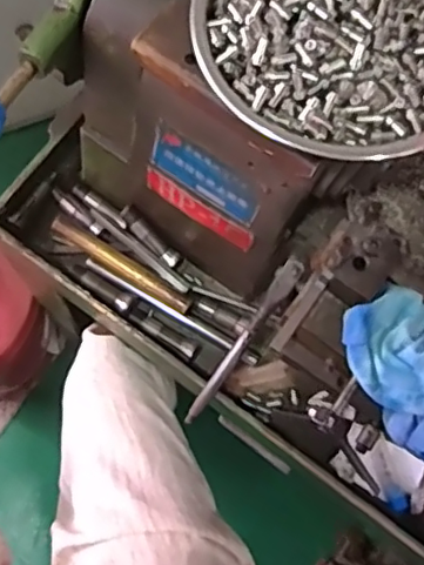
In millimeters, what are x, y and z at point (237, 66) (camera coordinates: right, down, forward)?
(15, -125, 386)

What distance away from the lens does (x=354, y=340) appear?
450 millimetres

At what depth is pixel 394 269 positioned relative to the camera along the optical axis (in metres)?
0.493

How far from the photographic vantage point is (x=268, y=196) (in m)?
0.508

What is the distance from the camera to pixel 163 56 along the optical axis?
0.441 meters

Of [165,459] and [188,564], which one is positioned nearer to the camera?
[188,564]

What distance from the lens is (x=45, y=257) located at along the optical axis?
2.246 ft

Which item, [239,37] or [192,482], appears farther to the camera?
[192,482]

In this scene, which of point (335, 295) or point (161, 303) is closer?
point (335, 295)

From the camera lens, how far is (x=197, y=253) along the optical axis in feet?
2.249

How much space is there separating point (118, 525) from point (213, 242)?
0.900 ft

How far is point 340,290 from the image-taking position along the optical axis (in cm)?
47.2

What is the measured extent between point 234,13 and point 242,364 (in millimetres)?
373

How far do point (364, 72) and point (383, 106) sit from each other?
0.072 feet

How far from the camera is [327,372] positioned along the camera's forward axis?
1.674 feet

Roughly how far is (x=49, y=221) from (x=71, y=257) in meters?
0.052

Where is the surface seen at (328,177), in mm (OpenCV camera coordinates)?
(79, -73, 473)

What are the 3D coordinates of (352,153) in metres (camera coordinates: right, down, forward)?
(0.076, -0.071, 0.378)

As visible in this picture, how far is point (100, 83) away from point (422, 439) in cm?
36.0

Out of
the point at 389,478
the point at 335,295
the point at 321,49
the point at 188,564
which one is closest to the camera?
the point at 321,49

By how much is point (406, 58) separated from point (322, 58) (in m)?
0.050

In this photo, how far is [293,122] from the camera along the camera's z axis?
37.5cm

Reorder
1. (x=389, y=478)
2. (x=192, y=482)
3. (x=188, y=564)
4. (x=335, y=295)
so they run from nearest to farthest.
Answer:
(x=335, y=295)
(x=188, y=564)
(x=192, y=482)
(x=389, y=478)
